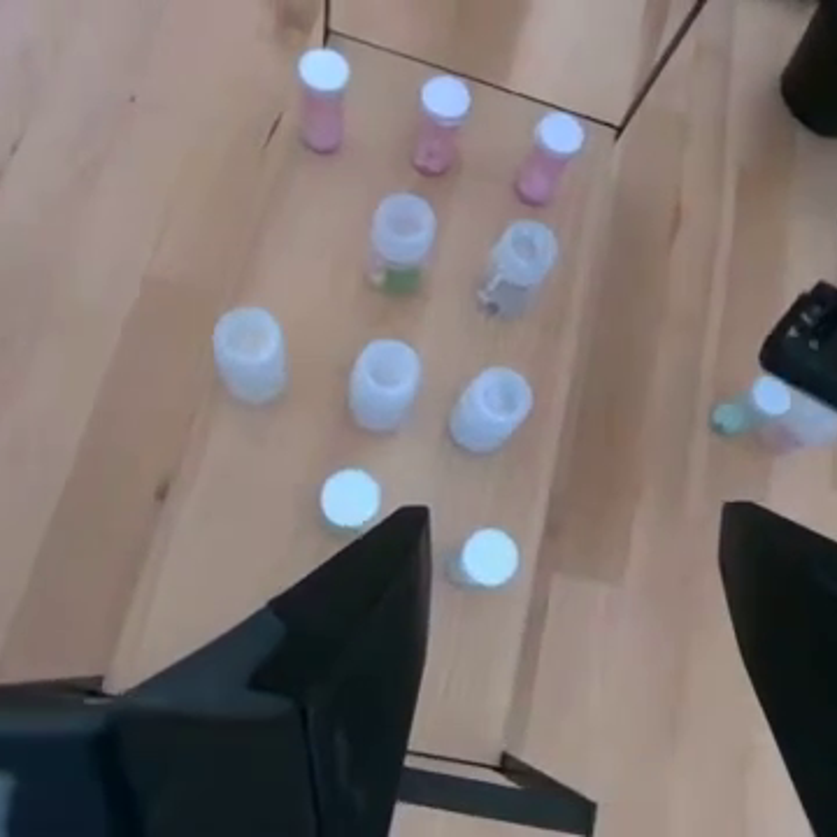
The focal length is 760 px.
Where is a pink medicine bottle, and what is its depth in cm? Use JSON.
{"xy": [322, 61], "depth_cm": 40.3}
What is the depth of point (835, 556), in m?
0.088
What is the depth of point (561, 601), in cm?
46.2
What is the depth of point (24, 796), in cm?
3.7
